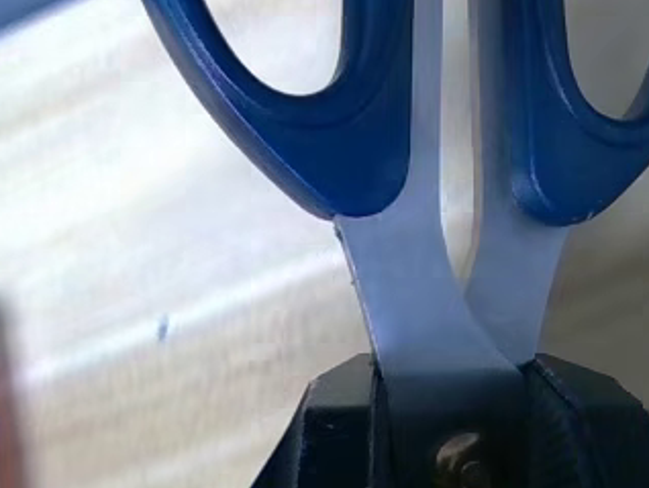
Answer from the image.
Question: How far away does point (62,164) sit from the point where this was shot? Report lengths in millimetres. Digits only.
Answer: 206

Question: Can you tell if point (1,268) is closer to the camera than point (582,199)?
Answer: no

Question: Give me the depth of point (490,225). Report lengths in millimetres. Digits only.
Answer: 89

